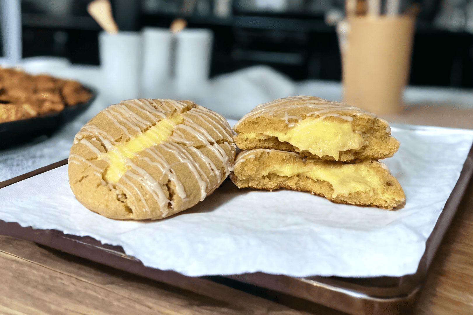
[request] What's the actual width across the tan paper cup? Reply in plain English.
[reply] Looks like 0.071 m.
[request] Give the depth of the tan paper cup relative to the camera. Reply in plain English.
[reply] 0.638 m.
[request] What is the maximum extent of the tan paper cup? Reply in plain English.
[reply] Probably 0.101 m.
